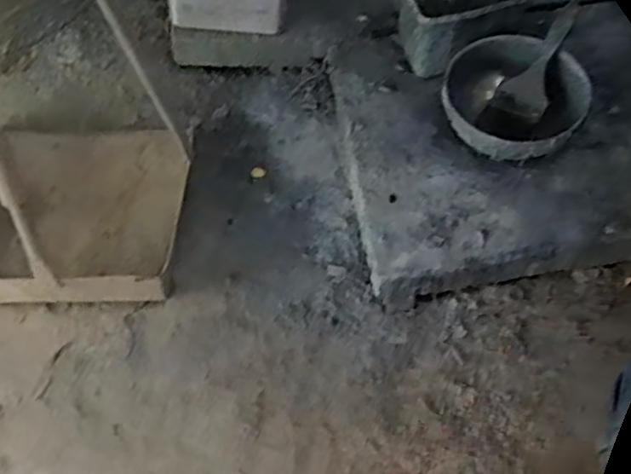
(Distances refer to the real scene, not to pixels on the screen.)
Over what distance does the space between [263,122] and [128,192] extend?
0.725ft

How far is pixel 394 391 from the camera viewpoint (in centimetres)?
76.1

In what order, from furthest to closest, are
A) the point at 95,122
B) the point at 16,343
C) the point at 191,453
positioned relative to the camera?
1. the point at 95,122
2. the point at 16,343
3. the point at 191,453

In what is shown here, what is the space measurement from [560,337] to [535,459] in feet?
0.48

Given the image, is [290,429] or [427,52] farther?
[427,52]

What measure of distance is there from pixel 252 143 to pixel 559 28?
429mm

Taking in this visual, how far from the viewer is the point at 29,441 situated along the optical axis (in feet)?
2.39

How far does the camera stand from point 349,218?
2.843ft

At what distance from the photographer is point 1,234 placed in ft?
2.67

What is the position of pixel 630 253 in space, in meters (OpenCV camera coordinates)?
(0.383, 0.020, 0.795)

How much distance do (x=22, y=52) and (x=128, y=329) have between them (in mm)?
446

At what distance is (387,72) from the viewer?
0.89m

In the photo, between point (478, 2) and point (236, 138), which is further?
point (236, 138)

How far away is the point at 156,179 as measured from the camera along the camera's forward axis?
91.2cm

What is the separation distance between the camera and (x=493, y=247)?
0.77 meters

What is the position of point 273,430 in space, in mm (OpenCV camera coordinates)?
(-47, 219, 741)

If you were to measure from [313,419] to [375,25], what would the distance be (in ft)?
1.86

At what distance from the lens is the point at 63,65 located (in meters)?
0.94

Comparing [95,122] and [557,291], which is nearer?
[557,291]

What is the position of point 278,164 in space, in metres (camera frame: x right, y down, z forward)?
(-0.052, -0.103, 0.926)

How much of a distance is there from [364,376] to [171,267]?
0.890 ft

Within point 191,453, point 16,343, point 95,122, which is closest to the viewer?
point 191,453

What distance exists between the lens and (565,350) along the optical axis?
2.522 feet
